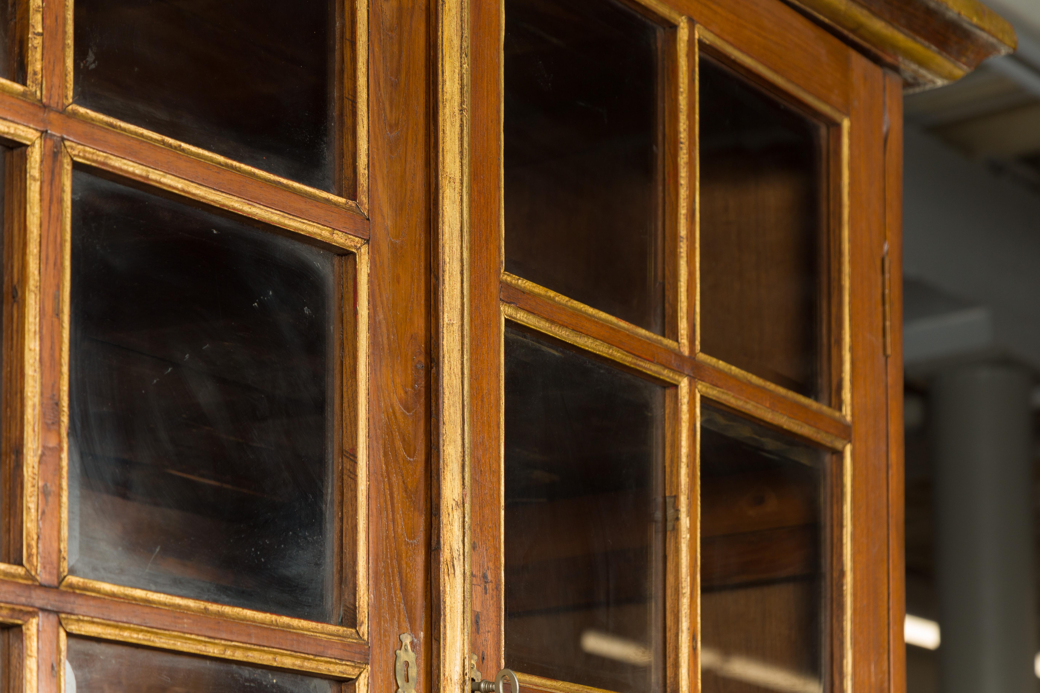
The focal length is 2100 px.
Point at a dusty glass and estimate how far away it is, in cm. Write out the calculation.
Pixel: (200, 404)
Edges: (162, 198), (237, 604)
Apparent span = √((237 − 162)² + (604 − 198)²) = 413 px
Physical span ≈ 22.2 cm
Distance from the camera = focal length × physical span / apparent span = 2100 × 22.2 / 413 = 112.9 cm
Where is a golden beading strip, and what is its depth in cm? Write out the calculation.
Pixel: (210, 647)
Edges: (63, 622), (364, 670)
Apparent span = √((364 − 63)² + (670 − 622)²) = 305 px
Physical span ≈ 15.8 cm
Distance from the camera = focal length × physical span / apparent span = 2100 × 15.8 / 305 = 108.8 cm
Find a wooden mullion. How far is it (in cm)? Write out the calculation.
Pixel: (681, 364)
Edges: (500, 289), (850, 432)
Apparent span = √((850 − 500)² + (432 − 289)²) = 378 px
Physical span ≈ 25.7 cm
Distance from the camera = focal length × physical span / apparent span = 2100 × 25.7 / 378 = 142.8 cm
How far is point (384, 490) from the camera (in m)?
1.206
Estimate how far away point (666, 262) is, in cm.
144.5
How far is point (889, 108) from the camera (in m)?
1.706
